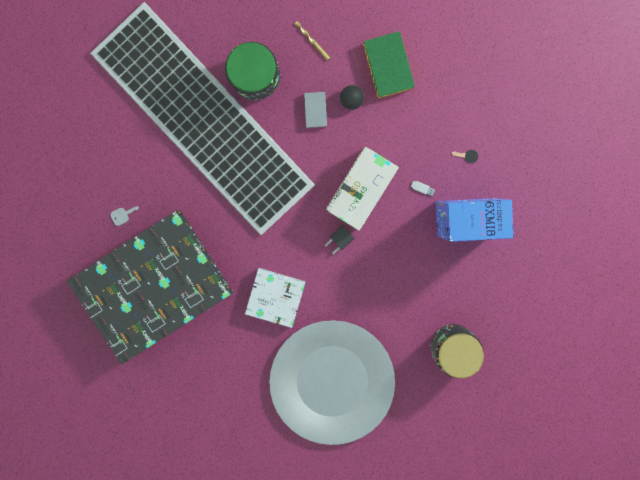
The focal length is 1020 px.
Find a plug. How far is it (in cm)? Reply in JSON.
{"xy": [340, 238], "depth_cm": 179.0}
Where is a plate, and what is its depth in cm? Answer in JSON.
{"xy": [332, 382], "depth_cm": 182.2}
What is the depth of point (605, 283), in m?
1.816
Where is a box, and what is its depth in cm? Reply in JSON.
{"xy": [150, 286], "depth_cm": 175.6}
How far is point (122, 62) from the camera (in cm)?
177.9
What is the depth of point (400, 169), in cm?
180.5
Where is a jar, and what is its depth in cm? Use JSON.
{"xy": [457, 351], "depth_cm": 171.4}
